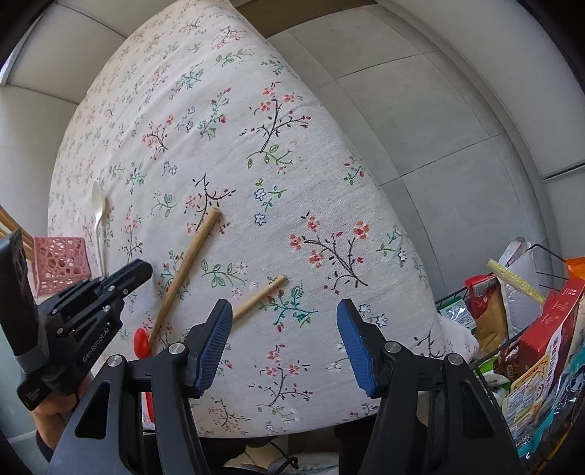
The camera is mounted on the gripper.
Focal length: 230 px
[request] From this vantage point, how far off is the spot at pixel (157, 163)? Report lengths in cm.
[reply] 19.5 centimeters
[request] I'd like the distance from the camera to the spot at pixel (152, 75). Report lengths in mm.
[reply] 209 millimeters
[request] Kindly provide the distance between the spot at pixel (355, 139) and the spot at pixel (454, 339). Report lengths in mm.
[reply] 427 millimeters
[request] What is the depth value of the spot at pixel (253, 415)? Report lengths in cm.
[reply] 17.4 centimeters
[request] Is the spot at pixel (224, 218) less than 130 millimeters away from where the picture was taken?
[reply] nope
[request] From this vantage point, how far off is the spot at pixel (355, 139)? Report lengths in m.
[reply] 0.437 meters
